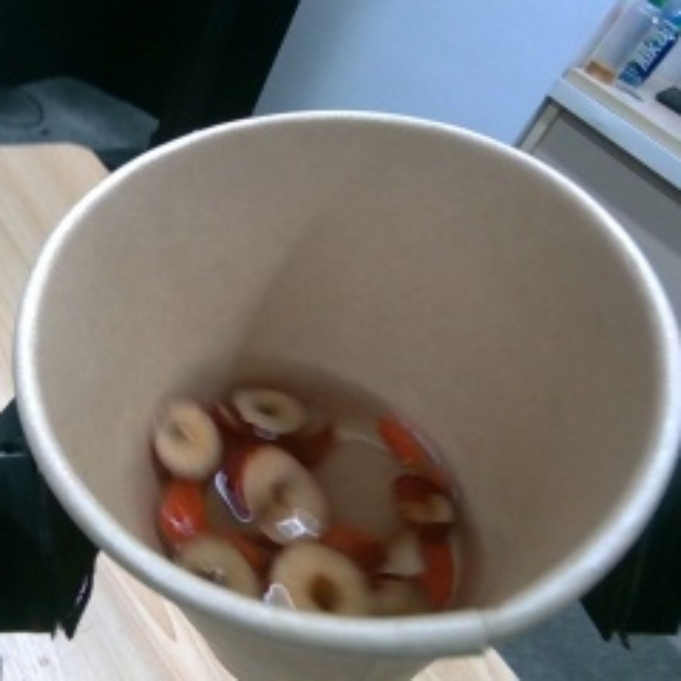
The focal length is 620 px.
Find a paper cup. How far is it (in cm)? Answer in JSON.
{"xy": [455, 268], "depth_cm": 10.5}
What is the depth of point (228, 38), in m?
1.489
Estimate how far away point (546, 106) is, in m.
1.277
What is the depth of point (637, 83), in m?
1.272
